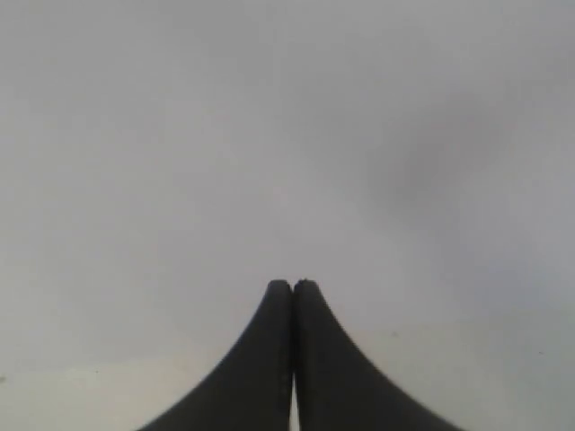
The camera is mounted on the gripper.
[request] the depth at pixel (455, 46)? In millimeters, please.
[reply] The depth is 179 millimeters.
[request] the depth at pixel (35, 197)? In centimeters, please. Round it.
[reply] The camera is 15 centimeters from pixel (35, 197).
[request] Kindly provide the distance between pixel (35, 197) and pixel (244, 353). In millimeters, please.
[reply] Straight line: 106 millimeters.
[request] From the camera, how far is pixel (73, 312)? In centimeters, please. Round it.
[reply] 15 centimeters from the camera.
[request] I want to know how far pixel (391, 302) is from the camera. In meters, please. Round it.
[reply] The depth is 0.17 meters.
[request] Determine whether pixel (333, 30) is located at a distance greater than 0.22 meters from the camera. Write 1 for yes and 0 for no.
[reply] 0
